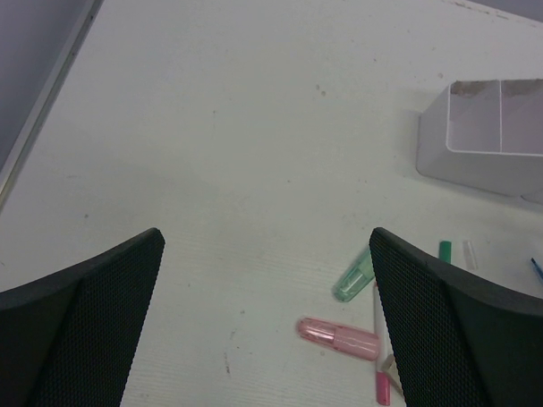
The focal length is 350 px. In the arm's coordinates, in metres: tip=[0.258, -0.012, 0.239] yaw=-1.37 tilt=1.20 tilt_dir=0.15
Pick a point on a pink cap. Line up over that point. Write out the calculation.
Pink cap: pixel (356, 342)
Going straight down, the gripper lands at: (241, 294)
Gap right in the image ≈ 0.119 m
Gap up in the image ≈ -0.047 m
Image right, in the arm's axes = (cos(yaw), sin(yaw)) = (cos(-1.37), sin(-1.37)) = (0.199, -0.980)
Image up, in the arm's axes = (-sin(yaw), cos(yaw)) = (0.980, 0.199)
Move = gap right × image right + gap up × image up = 0.119 × (0.199, -0.980) + (-0.047) × (0.980, 0.199) = (-0.022, -0.126) m
Goal = tip + move = (0.258, -0.012) + (-0.022, -0.126) = (0.236, -0.138) m
Length of the move = √((-0.022)² + (-0.126)²) = 0.128 m
Already lined up (within 0.02 m)? 0.128 ≥ 0.02, so no
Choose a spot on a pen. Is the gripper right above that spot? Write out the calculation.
Pen: pixel (540, 272)
Going straight down, the gripper lands at: (241, 294)
Gap right in the image ≈ 0.364 m
Gap up in the image ≈ 0.028 m
Image right, in the arm's axes = (cos(yaw), sin(yaw)) = (cos(-1.37), sin(-1.37)) = (0.199, -0.980)
Image up, in the arm's axes = (-sin(yaw), cos(yaw)) = (0.980, 0.199)
Move = gap right × image right + gap up × image up = 0.364 × (0.199, -0.980) + 0.028 × (0.980, 0.199) = (0.100, -0.351) m
Goal = tip + move = (0.258, -0.012) + (0.100, -0.351) = (0.358, -0.363) m
Length of the move = √(0.100² + (-0.351)²) = 0.365 m
Lined up (within 0.02 m)? 0.365 ≥ 0.02, so no
